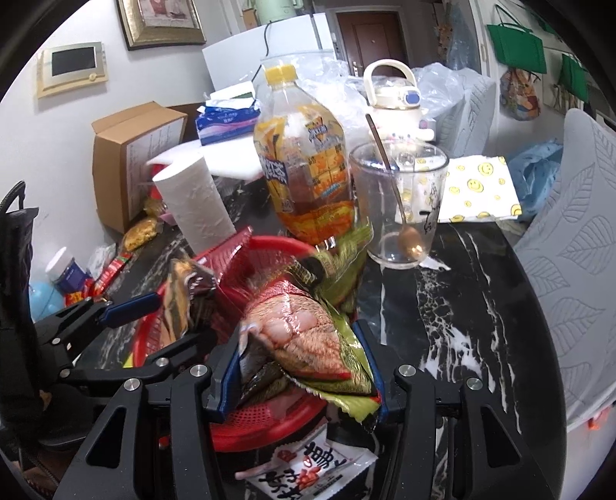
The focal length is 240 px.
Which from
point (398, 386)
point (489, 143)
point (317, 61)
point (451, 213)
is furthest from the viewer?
point (317, 61)

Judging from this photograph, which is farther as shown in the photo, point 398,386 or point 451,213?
point 451,213

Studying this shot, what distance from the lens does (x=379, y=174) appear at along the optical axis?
156 mm

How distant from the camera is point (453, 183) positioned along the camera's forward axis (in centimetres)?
23.9

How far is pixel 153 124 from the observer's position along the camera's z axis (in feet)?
1.177

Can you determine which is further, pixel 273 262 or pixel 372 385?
pixel 273 262

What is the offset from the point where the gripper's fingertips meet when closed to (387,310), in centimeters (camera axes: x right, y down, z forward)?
(7.4, 0.6, 6.8)

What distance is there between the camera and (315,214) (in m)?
0.237

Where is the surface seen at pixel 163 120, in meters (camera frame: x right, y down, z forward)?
(-0.304, -0.308, 0.381)

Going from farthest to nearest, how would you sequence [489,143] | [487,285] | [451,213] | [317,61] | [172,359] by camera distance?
1. [317,61]
2. [489,143]
3. [451,213]
4. [487,285]
5. [172,359]

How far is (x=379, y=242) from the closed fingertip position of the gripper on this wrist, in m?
0.122

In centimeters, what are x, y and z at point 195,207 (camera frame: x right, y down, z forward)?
(-12.6, -6.5, 25.2)

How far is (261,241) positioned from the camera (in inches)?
8.10

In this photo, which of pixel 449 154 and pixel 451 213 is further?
pixel 449 154

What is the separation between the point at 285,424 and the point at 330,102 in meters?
0.394

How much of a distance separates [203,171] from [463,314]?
306mm

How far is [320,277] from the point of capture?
0.343 feet

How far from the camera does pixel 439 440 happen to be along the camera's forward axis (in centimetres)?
10.9

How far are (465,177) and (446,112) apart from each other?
252 mm

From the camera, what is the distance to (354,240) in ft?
0.359

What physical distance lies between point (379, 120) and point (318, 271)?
1.020 feet

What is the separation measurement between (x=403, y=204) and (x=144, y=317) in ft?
0.775

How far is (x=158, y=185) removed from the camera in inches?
9.19

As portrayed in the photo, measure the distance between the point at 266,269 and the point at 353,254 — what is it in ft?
0.359

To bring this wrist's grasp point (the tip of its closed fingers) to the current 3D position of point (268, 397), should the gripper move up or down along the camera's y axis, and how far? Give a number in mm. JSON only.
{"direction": "down", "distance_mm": 23}

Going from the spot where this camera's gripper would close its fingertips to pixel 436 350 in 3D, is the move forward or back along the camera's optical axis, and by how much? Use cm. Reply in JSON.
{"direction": "forward", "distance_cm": 2.9}

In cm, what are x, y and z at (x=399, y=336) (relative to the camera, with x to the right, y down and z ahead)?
(7.9, 6.1, 17.7)
